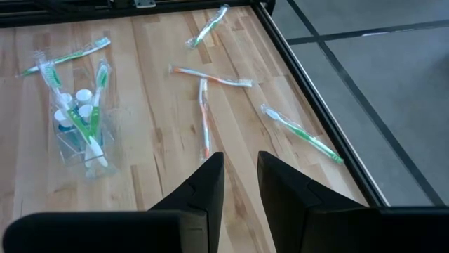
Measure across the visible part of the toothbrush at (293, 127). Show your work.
Actual size ≈ 19.9 cm
Edge pixels: (261, 105), (342, 160)
Apparent size = sqrt((342 - 261)^2 + (160 - 105)^2) = 98 px
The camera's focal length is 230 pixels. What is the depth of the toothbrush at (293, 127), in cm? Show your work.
Depth = focal length * actual size / apparent size = 230 * 19.9 / 98 = 46.7 cm
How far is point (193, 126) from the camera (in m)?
0.463
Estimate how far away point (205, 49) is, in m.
0.574
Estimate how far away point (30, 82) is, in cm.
46.4
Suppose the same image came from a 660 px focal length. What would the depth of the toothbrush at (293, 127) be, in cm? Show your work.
Depth = focal length * actual size / apparent size = 660 * 19.9 / 98 = 134.0 cm
